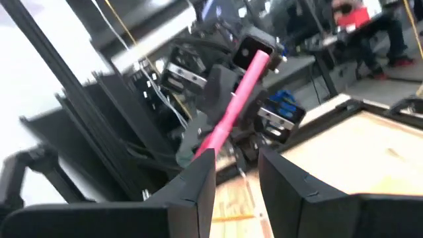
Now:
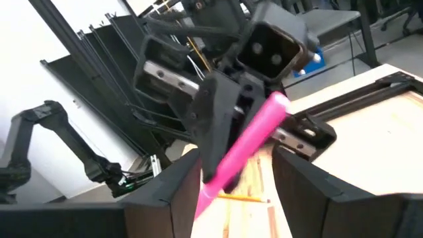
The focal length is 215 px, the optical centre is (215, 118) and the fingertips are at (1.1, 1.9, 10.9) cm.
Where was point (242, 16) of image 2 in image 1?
[230, 42]
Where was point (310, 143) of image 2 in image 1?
[289, 120]
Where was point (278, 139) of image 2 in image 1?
[265, 117]
